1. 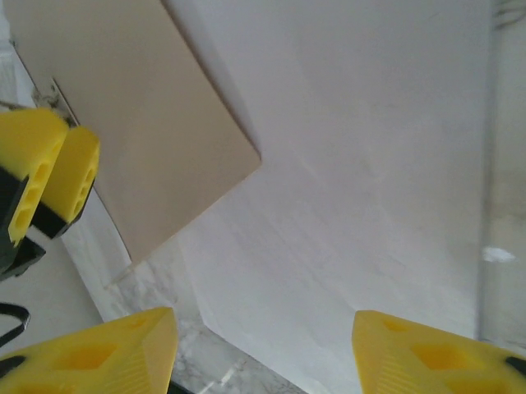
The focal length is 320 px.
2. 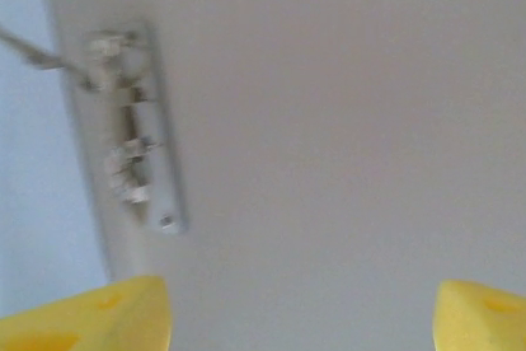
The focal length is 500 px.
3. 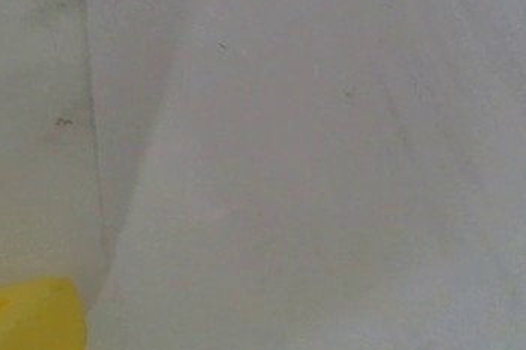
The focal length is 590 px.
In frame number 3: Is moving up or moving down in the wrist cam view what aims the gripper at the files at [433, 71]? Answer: up
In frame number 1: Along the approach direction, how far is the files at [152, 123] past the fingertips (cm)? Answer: approx. 14.8 cm
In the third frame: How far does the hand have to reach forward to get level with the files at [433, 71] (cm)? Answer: approx. 4.7 cm
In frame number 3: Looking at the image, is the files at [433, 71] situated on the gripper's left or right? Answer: right
